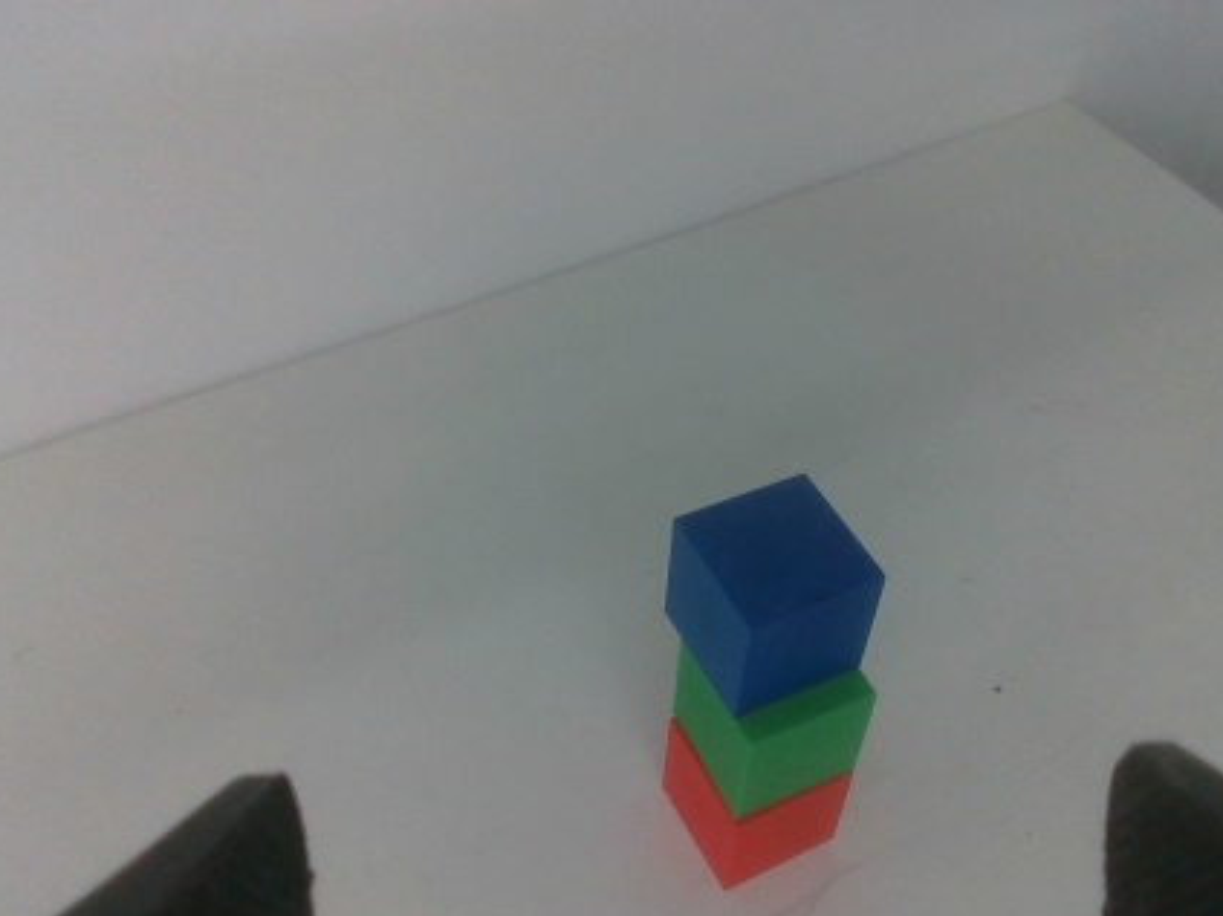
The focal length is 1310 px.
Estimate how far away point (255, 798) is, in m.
0.109
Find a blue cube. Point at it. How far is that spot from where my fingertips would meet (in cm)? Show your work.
Where the fingertips would meet: pixel (719, 861), depth ≈ 11.9 cm
Blue cube: pixel (776, 576), depth ≈ 40.2 cm
Ahead = object depth - fingertip depth = 40.2 - 11.9 = 28.3 cm
Right of the fingertips ≈ 2.7 cm
Down from the fingertips ≈ -1.4 cm
Distance = √(ahead² + right² + down²) = √(28.3² + 2.7² + (-1.4)²) = 28.5 cm
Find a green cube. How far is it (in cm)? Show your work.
Location: (782, 749)
Edge pixels: (684, 730), (856, 753)
Size in pixels = √((856 - 684)² + (753 - 730)²) = 174 px
True size ≈ 6.2 cm
Distance = focal length × true size / size in pixels = 1310 × 6.2 / 174 = 46.7 cm
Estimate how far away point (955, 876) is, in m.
0.516
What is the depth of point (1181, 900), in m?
0.103
